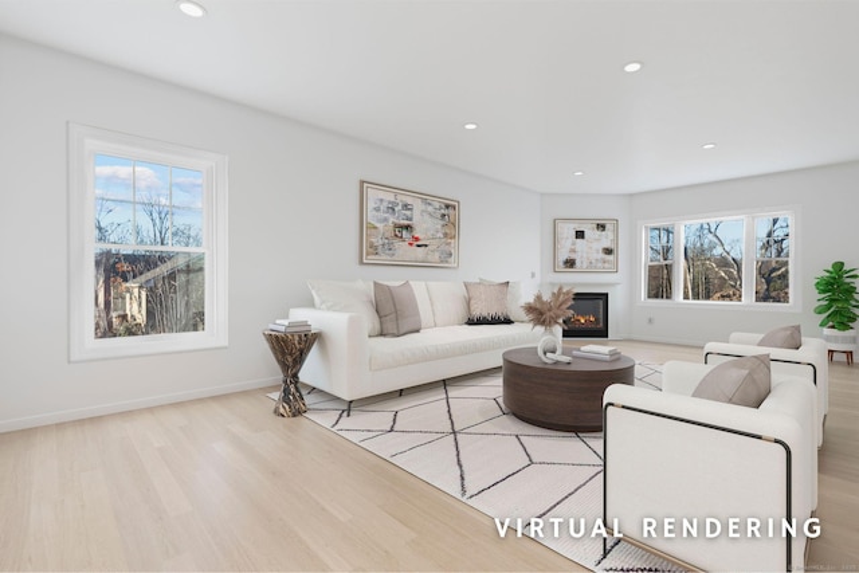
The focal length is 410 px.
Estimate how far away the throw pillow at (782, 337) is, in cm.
259.6
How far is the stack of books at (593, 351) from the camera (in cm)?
302.0
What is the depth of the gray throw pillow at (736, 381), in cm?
143.3
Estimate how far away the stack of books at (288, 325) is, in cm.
307.3
